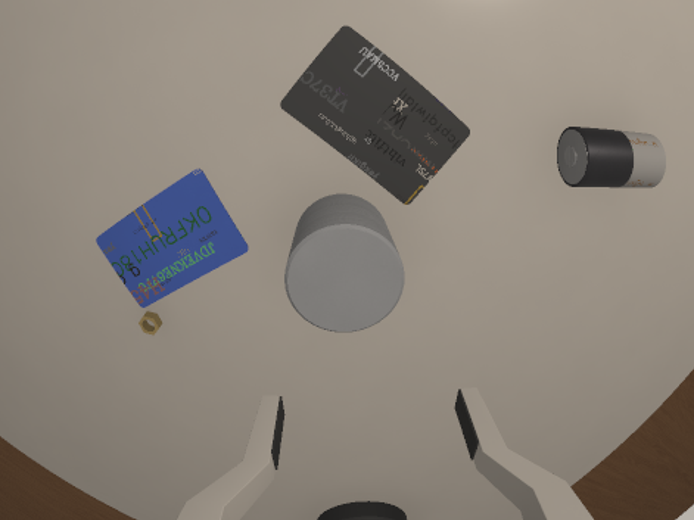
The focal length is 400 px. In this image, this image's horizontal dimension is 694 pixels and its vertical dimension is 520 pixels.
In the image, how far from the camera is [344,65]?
0.179 meters

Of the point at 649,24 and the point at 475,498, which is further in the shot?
the point at 475,498

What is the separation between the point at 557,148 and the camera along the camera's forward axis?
19.7 centimetres

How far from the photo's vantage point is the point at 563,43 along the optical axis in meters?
0.174

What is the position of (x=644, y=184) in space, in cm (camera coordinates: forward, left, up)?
(17.9, -17.1, 4.3)

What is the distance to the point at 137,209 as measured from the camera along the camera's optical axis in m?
0.202

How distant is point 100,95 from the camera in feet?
0.577

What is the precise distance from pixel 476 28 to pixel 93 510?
2697 millimetres

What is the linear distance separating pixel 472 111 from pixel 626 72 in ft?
0.365

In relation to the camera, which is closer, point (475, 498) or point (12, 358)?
point (12, 358)

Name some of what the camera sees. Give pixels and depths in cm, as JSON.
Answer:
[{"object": "nut", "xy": [148, 326], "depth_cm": 23.0}, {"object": "cylinder", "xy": [344, 265], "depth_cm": 16.1}, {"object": "battery", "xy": [610, 158], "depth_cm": 16.8}, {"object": "card", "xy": [374, 115], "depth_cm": 18.9}]

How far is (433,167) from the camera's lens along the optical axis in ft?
0.657

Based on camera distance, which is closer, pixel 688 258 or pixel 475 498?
pixel 688 258

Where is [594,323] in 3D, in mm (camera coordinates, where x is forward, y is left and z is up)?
(247, -180, -46)

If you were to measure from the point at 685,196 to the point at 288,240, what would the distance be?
28.1 cm

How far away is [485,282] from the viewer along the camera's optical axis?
22.9 cm

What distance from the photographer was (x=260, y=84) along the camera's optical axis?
18.1 centimetres

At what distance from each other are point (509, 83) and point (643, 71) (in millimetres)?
102
